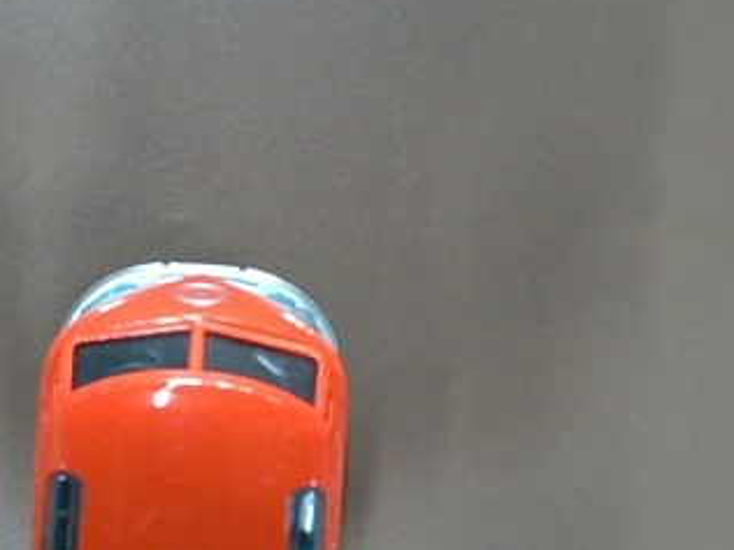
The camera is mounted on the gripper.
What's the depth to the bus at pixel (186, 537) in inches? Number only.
4.8

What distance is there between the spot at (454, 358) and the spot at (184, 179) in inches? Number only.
2.4

